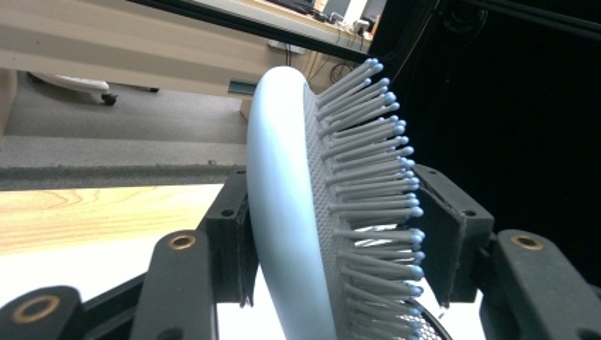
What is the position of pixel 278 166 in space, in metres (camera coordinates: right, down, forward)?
(-0.006, -0.001, 0.075)

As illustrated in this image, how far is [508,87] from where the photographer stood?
3.660 ft

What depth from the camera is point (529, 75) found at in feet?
3.453

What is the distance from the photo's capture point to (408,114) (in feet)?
4.636

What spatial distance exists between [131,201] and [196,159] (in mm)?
1195

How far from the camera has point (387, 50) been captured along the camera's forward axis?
1.268 metres

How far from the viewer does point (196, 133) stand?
1651 mm

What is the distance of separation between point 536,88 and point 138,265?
126.7 centimetres

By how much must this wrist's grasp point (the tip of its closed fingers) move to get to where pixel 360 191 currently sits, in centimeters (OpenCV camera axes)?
(0.7, -0.1, -2.8)

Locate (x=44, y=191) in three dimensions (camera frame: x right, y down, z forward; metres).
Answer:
(-0.251, 0.021, 0.298)

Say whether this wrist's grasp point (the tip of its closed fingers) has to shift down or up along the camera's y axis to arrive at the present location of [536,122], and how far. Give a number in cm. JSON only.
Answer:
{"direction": "up", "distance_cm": 16.9}

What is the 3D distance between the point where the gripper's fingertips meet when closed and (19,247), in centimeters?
27.1

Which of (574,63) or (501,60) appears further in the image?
(501,60)

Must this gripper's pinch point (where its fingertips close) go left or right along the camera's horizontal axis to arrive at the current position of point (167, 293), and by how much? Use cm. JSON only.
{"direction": "left", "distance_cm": 3.4}

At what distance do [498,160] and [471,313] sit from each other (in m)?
1.008

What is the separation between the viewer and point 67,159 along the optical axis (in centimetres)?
118.3

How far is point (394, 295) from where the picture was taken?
0.078 metres

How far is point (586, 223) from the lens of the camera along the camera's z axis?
36.51 inches

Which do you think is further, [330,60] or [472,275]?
[330,60]

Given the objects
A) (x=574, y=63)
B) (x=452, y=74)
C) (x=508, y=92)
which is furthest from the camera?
(x=452, y=74)

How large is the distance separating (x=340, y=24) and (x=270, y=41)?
1.420 feet

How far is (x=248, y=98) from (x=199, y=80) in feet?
0.812

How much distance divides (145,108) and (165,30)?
0.707 metres

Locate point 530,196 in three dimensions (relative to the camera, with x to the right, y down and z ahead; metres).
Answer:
(0.794, 0.090, 1.056)

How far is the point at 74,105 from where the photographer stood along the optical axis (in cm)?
147.9

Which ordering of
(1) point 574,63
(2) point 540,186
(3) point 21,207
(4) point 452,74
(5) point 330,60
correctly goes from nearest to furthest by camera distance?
(3) point 21,207
(1) point 574,63
(2) point 540,186
(4) point 452,74
(5) point 330,60

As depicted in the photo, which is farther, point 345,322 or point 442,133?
point 442,133
